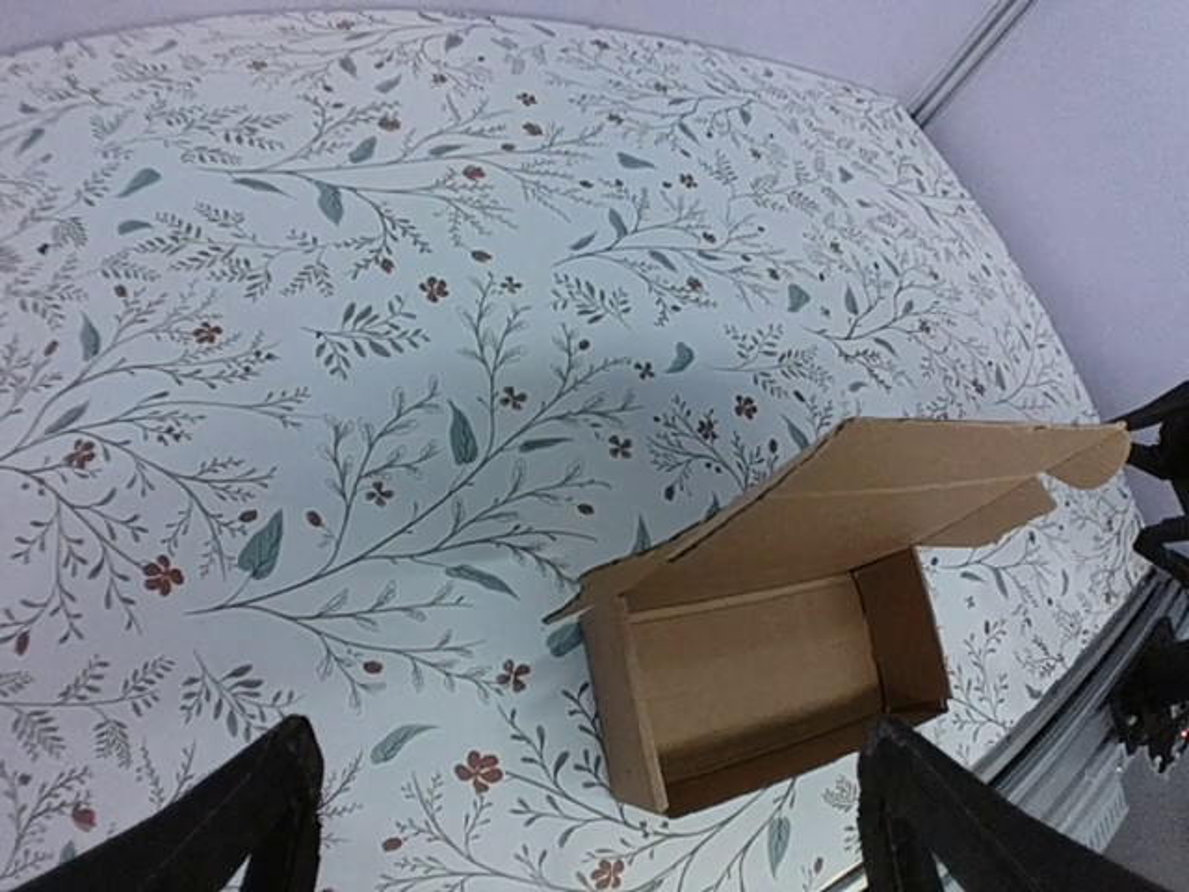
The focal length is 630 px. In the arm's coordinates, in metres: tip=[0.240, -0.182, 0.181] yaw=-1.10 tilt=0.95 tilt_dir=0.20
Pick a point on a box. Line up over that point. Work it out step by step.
Box: pixel (749, 642)
Going straight down, the gripper lands at: (443, 738)
Error right in the picture ≈ 0.154 m
Error up in the picture ≈ 0.049 m
Picture right, in the arm's axes = (cos(yaw), sin(yaw)) = (cos(-1.10), sin(-1.10)) = (0.454, -0.891)
Picture up, in the arm's axes = (-sin(yaw), cos(yaw)) = (0.891, 0.454)
Move = error right × picture right + error up × picture up = 0.154 × (0.454, -0.891) + 0.049 × (0.891, 0.454) = (0.114, -0.115) m
Target = tip + move = (0.240, -0.182) + (0.114, -0.115) = (0.354, -0.297) m
Distance to move = √(0.114² + (-0.115)²) = 0.162 m
Lined up before the move (within 0.02 m)? 0.162 ≥ 0.02, so no
